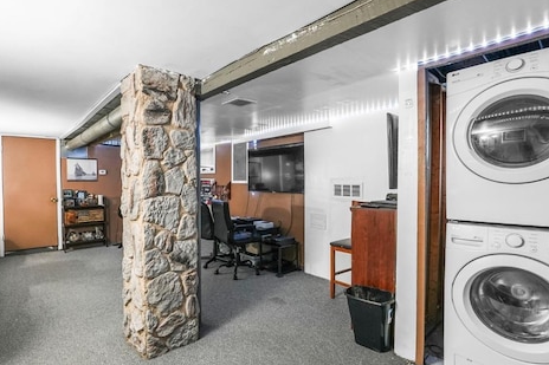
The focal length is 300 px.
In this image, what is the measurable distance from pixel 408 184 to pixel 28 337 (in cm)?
317

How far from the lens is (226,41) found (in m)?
1.73

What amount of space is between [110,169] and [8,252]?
214cm

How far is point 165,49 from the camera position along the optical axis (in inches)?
69.8

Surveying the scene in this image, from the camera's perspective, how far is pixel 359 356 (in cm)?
229

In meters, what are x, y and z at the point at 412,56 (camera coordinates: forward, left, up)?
(2.00, -0.87, 0.81)

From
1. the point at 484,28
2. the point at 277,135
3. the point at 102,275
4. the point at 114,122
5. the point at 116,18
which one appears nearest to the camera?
the point at 116,18

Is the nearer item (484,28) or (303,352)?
(484,28)

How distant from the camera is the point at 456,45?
1.86 meters

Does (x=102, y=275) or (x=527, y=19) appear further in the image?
(x=102, y=275)

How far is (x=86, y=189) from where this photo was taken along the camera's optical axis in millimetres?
5534

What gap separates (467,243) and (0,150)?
6411mm

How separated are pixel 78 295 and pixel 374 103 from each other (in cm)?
382

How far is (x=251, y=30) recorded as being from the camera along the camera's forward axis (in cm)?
159

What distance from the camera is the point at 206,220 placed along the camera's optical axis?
14.6ft

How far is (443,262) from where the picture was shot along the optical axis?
8.53 ft

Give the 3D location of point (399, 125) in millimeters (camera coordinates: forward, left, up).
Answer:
(2221, -870, 407)

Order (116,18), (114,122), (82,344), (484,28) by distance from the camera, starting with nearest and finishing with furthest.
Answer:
(116,18) → (484,28) → (82,344) → (114,122)

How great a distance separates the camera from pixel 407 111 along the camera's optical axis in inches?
85.9

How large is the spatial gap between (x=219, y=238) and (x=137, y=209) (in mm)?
2247

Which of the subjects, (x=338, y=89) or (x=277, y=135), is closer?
(x=338, y=89)

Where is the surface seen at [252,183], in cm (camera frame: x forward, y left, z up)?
(500, 39, -1)

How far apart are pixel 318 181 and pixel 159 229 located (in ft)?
8.35
